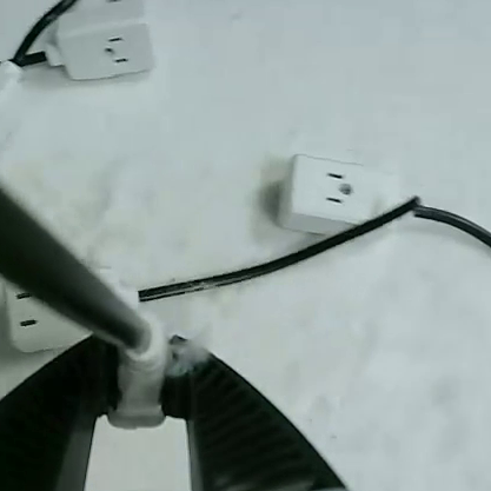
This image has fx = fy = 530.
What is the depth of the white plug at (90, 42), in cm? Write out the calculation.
True size: about 5.3 cm
Edge pixels: (45, 50), (148, 32)
Size in pixels = sqrt((148 - 45)^2 + (50 - 32)^2) = 105 px
Depth = focal length * true size / size in pixels = 530 * 5.3 / 105 = 26.8 cm
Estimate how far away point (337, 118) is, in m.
0.270
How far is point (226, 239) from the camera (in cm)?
24.9
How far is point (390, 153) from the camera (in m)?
0.261
